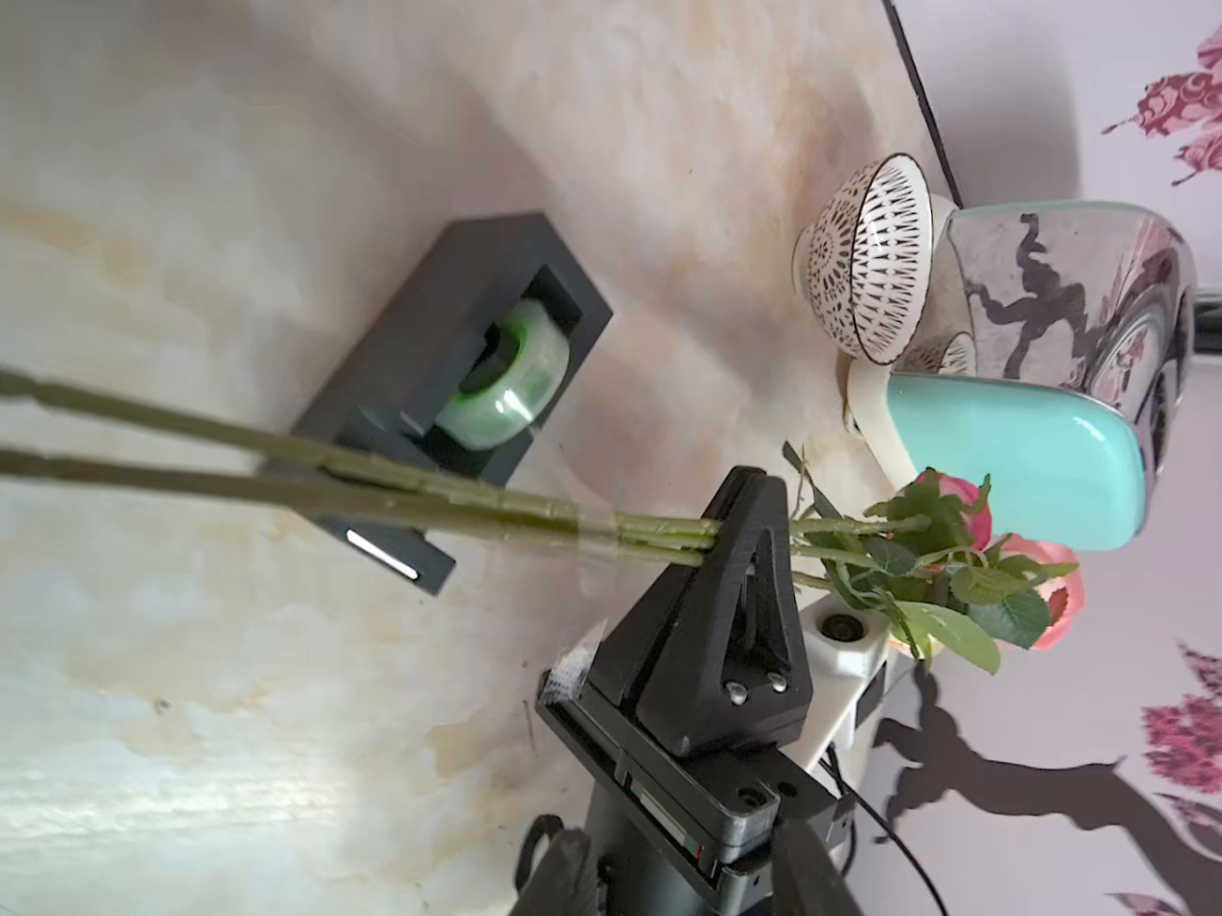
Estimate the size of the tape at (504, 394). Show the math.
Physical size: about 4.7 cm
Opposite edges: (467, 449), (551, 322)
Apparent size = sqrt((551 - 467)^2 + (449 - 322)^2) = 152 px
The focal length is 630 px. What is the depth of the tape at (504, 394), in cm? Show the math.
Depth = focal length * physical size / apparent size = 630 * 4.7 / 152 = 19.5 cm
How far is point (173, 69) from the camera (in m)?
0.174
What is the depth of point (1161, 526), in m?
0.661
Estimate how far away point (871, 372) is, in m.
0.462
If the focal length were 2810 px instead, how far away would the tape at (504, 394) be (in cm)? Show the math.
Depth = focal length * physical size / apparent size = 2810 * 4.7 / 152 = 86.9 cm
